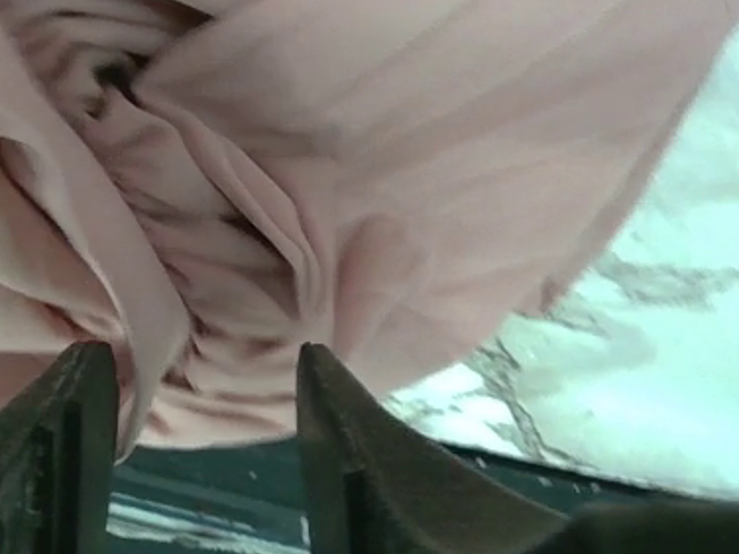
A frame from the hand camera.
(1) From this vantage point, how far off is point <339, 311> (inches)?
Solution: 7.9
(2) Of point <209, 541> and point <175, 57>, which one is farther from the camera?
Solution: point <209, 541>
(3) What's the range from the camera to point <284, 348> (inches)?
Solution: 7.6
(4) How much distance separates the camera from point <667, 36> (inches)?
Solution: 7.7
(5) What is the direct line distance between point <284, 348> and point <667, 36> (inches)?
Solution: 4.3
